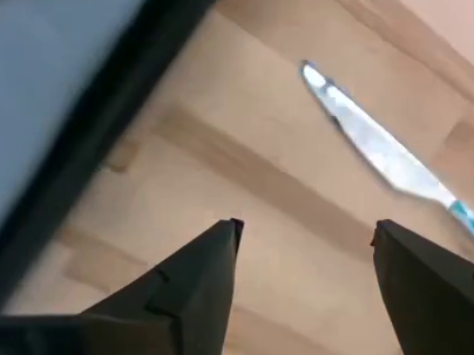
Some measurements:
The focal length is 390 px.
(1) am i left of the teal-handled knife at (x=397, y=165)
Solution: yep
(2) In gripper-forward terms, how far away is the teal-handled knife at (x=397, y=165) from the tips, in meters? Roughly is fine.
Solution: Something like 0.10 m.
